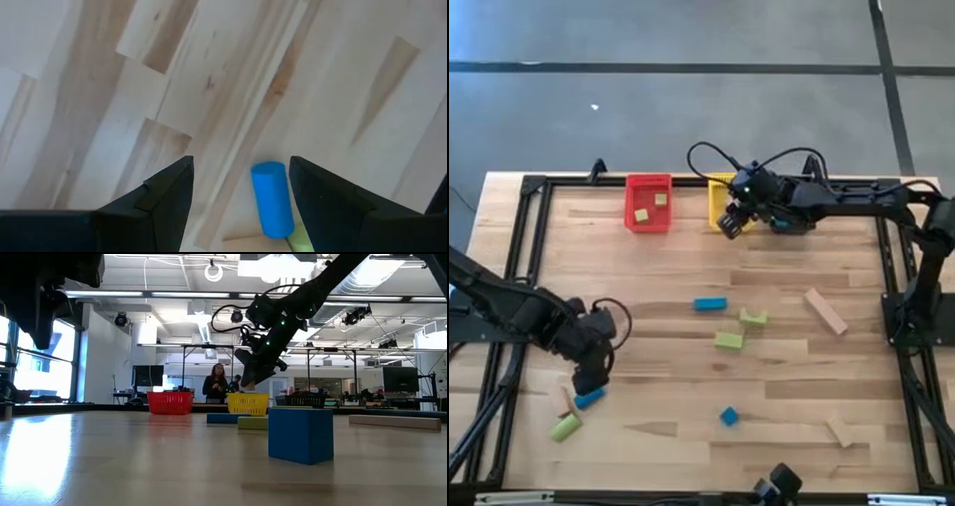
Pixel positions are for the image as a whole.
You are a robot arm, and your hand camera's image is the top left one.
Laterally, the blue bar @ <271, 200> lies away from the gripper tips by 3.2 centimeters right.
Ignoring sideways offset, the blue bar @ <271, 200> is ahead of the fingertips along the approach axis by 7.5 centimeters.
